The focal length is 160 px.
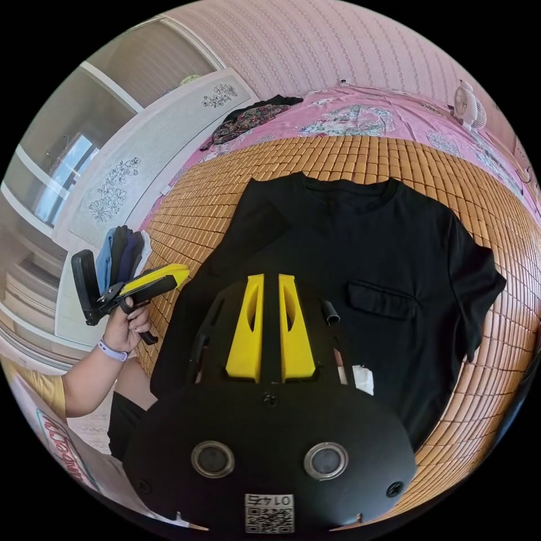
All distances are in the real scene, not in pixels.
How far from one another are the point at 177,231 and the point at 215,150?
1.758ft

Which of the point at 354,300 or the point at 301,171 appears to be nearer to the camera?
the point at 354,300

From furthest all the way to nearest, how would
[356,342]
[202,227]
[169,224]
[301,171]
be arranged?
[169,224] > [202,227] > [301,171] > [356,342]

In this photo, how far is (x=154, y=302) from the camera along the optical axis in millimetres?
326

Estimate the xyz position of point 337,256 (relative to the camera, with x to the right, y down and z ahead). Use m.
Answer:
(0.085, -0.023, 0.188)

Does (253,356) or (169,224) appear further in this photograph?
(169,224)

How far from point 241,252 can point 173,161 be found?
2.964ft

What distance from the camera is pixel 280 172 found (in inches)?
11.94

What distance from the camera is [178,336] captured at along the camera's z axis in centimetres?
24.1

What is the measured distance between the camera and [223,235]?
29.6cm

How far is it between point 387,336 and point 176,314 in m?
0.328

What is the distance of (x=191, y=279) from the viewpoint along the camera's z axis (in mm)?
292

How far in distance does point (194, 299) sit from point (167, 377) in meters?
0.169

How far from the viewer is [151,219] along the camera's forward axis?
61.1 cm

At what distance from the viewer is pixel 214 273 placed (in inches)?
9.95

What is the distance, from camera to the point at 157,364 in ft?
0.799

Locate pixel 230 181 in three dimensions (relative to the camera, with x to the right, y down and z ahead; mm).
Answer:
(-110, -255, 378)

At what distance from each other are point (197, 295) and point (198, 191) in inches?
15.37

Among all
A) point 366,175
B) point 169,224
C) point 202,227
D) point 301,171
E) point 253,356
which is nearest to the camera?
point 253,356

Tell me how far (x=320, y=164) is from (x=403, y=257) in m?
0.240

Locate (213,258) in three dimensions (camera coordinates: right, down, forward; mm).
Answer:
(-100, -28, 267)

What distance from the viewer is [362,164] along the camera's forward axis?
0.732 feet

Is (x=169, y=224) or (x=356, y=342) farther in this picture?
(x=169, y=224)
